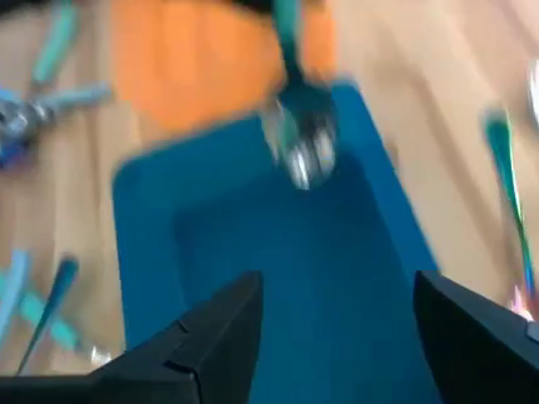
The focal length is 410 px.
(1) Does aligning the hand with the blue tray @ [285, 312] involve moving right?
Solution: No.
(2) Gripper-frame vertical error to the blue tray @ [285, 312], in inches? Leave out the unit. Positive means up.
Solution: -4.2
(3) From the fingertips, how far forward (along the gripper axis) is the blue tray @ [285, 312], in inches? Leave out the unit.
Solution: 6.1
